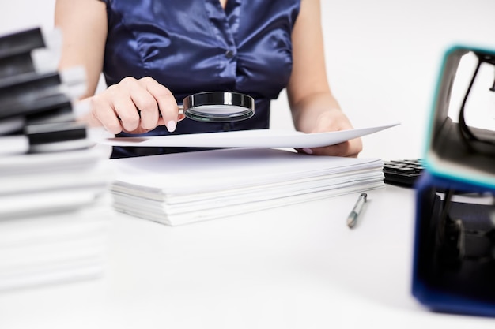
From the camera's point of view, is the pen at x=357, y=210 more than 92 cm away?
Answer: no
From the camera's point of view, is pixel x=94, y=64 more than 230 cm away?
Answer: no
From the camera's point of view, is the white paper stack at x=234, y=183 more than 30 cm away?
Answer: yes
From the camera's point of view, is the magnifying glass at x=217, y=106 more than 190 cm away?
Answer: no
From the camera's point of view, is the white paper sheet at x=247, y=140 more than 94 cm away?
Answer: no
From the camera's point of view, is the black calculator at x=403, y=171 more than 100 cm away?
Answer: no
